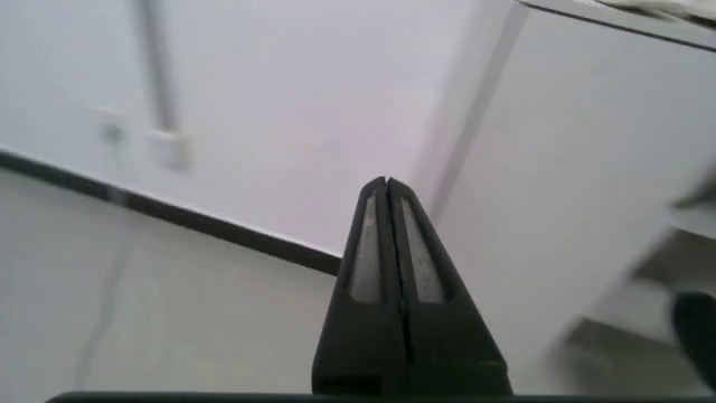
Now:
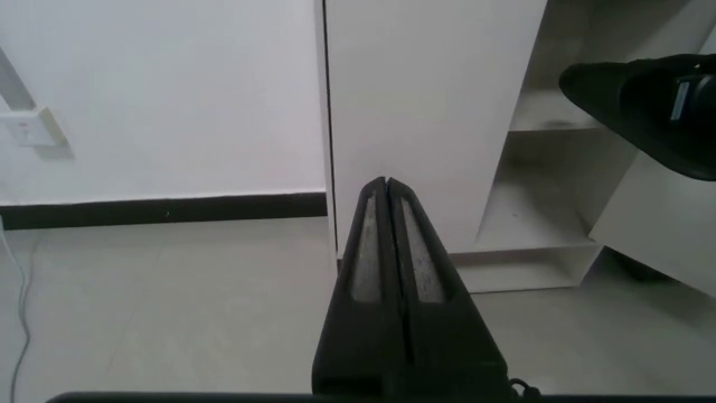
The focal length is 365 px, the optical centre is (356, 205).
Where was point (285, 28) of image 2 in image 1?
[399, 145]
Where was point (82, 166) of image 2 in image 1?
[195, 182]
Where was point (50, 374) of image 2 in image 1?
[124, 352]
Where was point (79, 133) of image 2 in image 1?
[204, 161]
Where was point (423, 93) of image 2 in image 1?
[495, 280]
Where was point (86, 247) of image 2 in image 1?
[175, 245]
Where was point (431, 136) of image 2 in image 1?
[489, 307]
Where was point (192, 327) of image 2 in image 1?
[237, 354]
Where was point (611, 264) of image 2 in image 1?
out of view
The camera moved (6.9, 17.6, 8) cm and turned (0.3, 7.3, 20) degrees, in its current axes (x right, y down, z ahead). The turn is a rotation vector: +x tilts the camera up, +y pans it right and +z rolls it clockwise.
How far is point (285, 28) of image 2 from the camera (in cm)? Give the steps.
Match in image 1: (399, 145)
Lens distortion: small
Corrected for the turn = (399, 145) rotated by (-0.3, -7.3, -20) degrees = (331, 144)
Shift in y = 144 − 28 = 116 px
Pixels from centre = 144 − 205 = -61 px
Depth = (focal length × move down − pixels from centre × move ahead) / shift = (365 × 17.6 − (-61) × 8) / 116 = (6424 − (-488)) / 116 = 6912 / 116 = 59.6 cm
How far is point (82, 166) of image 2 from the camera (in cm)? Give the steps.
Match in image 1: (195, 182)
Lens distortion: small
Corrected for the turn = (195, 182) rotated by (-0.3, -7.3, -20) degrees = (139, 251)
Shift in y = 251 − 166 = 85 px
Pixels from centre = 251 − 205 = 46 px
Depth = (focal length × move down − pixels from centre × move ahead) / shift = (365 × 17.6 − 46 × 8) / 85 = (6424 − 368) / 85 = 6056 / 85 = 71.2 cm
